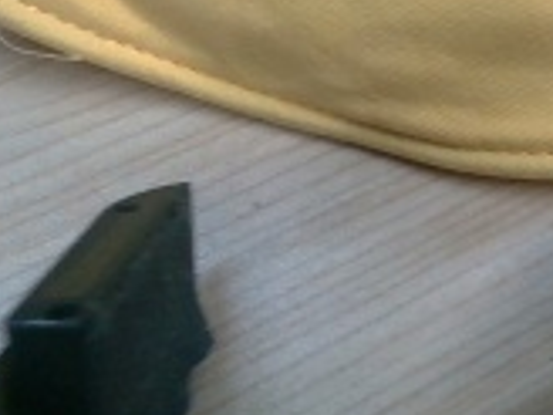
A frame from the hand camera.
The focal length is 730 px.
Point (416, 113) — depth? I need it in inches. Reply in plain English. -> The camera sees point (416, 113) at a depth of 4.2 inches.
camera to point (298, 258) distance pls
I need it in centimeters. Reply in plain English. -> Point (298, 258) sits 11.0 centimeters from the camera.
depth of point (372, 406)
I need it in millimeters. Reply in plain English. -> Seen from the camera, point (372, 406) lies at a depth of 99 millimeters.
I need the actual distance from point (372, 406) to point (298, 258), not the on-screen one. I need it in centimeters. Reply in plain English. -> Taking depth into account, point (372, 406) and point (298, 258) are 2.4 centimeters apart.
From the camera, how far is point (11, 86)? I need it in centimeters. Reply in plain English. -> Point (11, 86) lies at roughly 12.8 centimeters from the camera.
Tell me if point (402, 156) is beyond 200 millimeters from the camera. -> Nope
